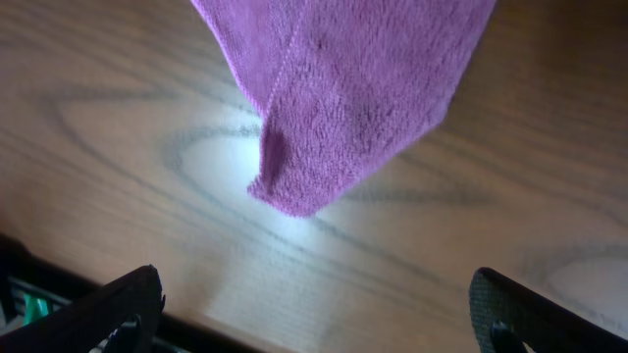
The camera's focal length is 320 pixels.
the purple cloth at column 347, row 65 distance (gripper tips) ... 4.0 inches.
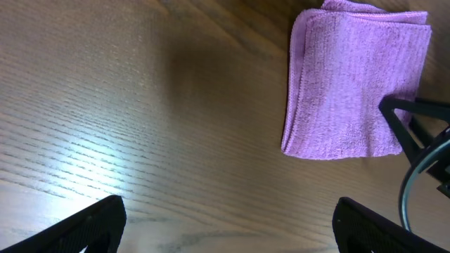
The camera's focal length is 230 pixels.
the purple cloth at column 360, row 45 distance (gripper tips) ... 9.4 inches.
